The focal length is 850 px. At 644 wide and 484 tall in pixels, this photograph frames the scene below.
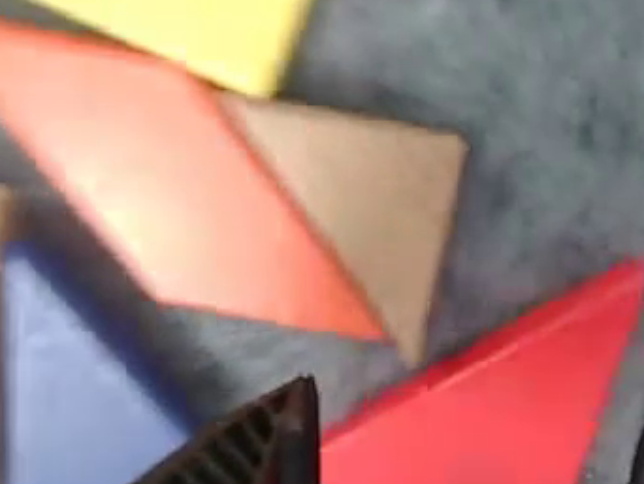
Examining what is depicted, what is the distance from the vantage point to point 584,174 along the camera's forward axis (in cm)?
12.7

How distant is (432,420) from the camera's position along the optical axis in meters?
0.13

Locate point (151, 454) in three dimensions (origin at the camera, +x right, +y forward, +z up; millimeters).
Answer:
(-28, 140, -35)

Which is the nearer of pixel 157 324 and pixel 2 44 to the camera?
pixel 2 44

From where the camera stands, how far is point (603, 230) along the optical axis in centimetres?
13.0

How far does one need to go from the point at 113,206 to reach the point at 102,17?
2.7 centimetres

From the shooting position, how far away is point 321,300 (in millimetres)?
130

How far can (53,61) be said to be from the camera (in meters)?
0.12

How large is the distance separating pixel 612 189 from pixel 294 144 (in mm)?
48

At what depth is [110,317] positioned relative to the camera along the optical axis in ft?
0.46

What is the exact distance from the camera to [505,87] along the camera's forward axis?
0.405ft

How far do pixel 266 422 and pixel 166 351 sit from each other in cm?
3.2

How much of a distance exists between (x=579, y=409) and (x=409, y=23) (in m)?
0.06

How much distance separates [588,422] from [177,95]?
7.9cm

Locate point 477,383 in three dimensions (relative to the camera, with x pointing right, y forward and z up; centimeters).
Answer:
(2.4, 12.9, -2.2)

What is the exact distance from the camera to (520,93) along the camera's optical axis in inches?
4.87

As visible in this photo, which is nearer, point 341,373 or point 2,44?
point 2,44

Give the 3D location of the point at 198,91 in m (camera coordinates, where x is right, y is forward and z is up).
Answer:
(-0.017, 0.119, 0.021)

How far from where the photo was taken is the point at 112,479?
0.14 meters

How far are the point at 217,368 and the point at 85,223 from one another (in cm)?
3.2
